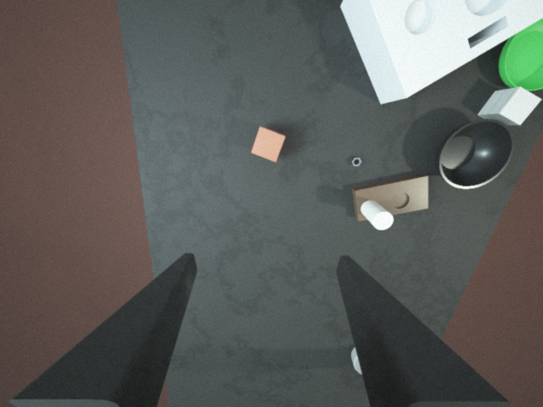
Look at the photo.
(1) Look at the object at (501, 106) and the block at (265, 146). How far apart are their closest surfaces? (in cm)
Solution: 27.2 centimeters
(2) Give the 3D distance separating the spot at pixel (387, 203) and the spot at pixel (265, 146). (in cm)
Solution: 21.1 centimeters
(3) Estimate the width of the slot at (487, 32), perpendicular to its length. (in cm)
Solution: 1.1 centimeters
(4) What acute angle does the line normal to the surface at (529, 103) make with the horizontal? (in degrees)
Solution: 90°
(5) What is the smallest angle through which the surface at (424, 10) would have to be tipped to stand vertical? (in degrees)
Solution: 90°
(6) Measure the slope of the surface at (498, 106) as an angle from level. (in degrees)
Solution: 89°
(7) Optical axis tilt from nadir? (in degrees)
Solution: 20°
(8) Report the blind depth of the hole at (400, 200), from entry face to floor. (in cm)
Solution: 0.3 centimeters
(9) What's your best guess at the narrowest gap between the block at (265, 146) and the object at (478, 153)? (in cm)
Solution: 21.1 centimeters
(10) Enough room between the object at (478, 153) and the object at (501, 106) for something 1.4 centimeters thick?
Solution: no
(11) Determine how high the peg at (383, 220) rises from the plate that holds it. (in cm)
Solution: 4.9 centimeters
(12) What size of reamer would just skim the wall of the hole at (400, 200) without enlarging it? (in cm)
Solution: 2.7 centimeters
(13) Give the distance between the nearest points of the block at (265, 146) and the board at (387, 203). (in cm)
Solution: 13.2 centimeters
